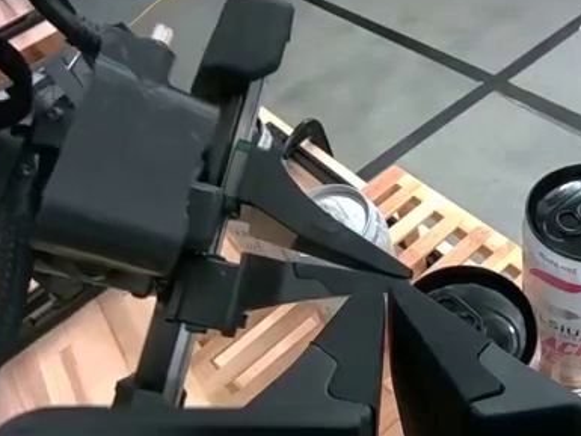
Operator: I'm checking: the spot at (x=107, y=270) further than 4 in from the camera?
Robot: Yes.
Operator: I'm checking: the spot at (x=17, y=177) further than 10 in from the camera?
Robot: No.
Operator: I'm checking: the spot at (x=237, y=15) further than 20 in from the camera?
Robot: No.
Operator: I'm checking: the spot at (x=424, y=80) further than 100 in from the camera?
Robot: No.
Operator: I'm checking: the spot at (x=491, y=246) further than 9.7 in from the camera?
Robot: Yes.
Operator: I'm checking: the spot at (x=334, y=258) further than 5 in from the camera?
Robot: Yes.
